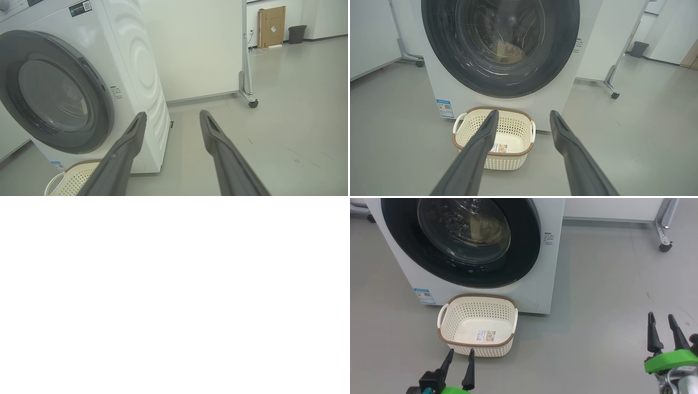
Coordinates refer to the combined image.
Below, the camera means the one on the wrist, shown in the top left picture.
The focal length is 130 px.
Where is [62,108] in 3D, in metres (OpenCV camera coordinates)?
(-0.494, 0.054, 0.587)

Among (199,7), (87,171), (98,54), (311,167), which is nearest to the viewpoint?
(98,54)

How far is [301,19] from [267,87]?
2.73 meters

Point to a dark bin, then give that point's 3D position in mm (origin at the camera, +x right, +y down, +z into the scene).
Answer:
[297, 33], at (2433, -1233, 2526)

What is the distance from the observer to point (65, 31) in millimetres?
373

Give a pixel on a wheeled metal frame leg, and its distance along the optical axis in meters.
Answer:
(253,103), 0.945 meters

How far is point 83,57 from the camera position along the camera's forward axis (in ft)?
1.31

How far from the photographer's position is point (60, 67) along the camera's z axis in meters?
0.42

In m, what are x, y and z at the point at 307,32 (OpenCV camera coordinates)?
(2.670, -1.271, 2.521)

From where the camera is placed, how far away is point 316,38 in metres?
2.44

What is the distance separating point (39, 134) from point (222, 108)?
3.478 feet

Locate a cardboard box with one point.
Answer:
(272, 26)

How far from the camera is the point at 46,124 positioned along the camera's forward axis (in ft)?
1.79

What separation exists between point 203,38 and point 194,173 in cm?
84.9

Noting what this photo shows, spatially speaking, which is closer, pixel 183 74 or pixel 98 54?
pixel 98 54

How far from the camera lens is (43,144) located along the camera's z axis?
60.7 cm

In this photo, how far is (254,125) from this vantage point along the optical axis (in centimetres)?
79.7

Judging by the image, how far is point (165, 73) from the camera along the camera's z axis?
3.540 feet

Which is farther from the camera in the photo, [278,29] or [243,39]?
[278,29]

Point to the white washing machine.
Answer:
(141,68)

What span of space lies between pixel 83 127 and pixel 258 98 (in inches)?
45.71

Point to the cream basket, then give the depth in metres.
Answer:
(73, 176), 0.602 metres
